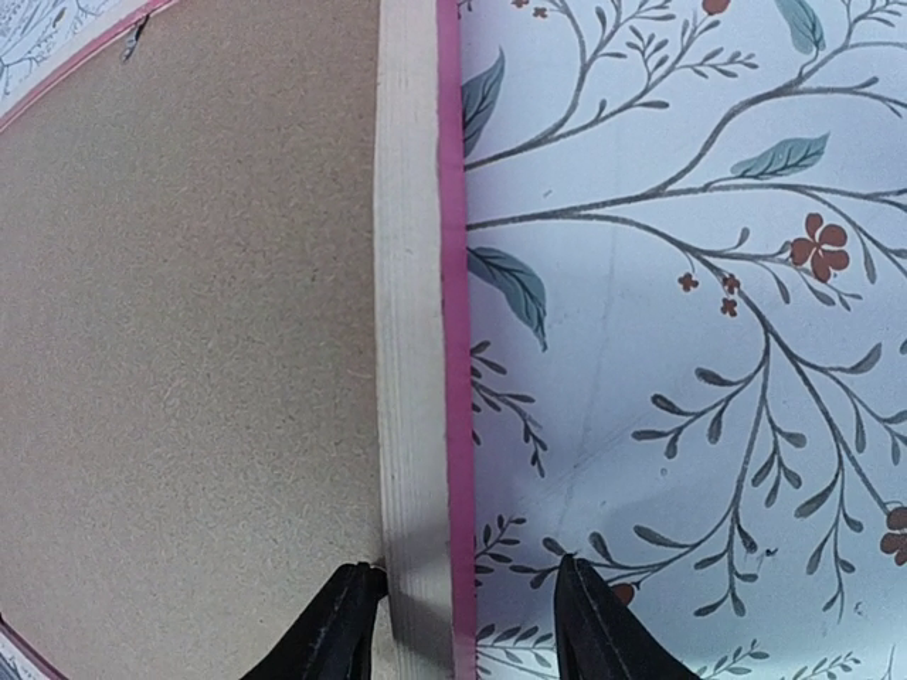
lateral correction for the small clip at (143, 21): left
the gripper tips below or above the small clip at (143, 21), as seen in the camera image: below
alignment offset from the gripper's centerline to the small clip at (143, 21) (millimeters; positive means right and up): -134, 147
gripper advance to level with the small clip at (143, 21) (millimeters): 127
